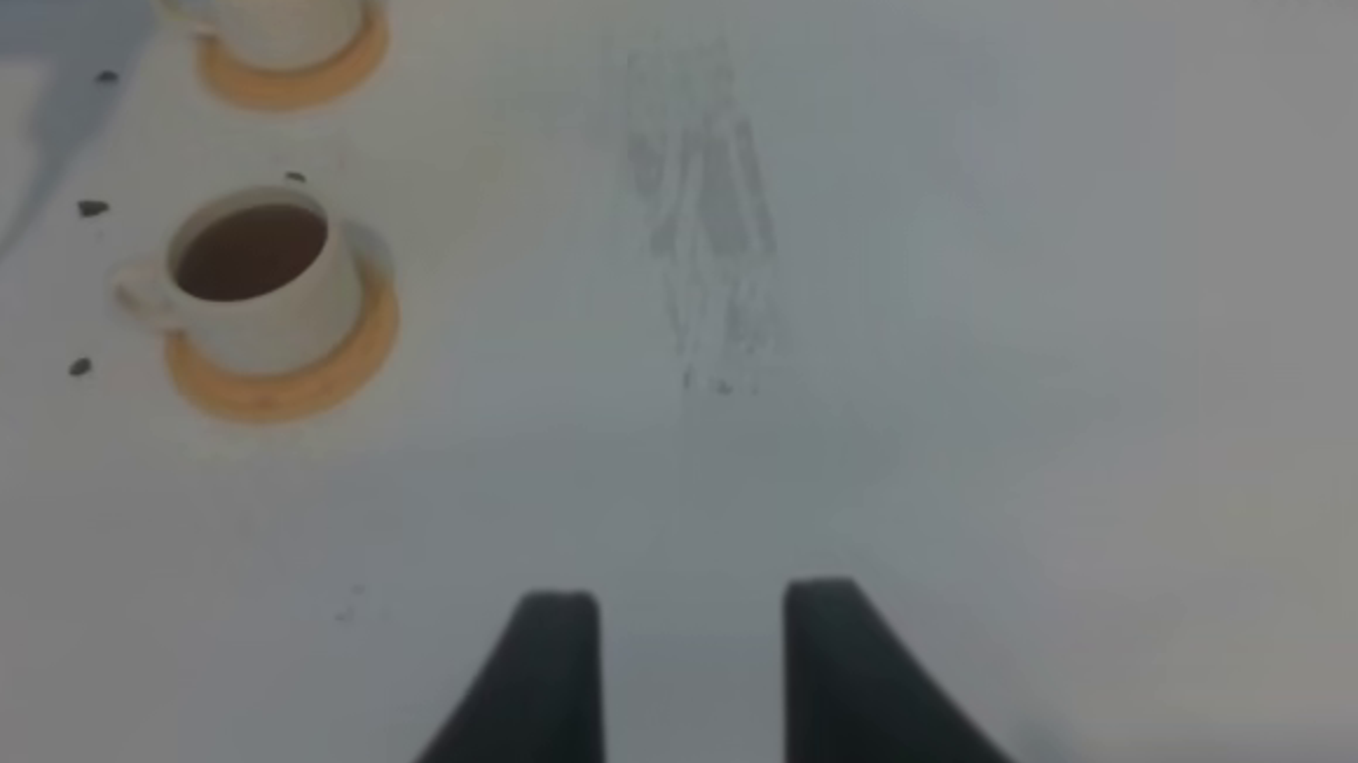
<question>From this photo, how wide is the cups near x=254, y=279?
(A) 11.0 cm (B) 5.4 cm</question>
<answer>(B) 5.4 cm</answer>
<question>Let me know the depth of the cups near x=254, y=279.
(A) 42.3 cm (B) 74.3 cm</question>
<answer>(A) 42.3 cm</answer>
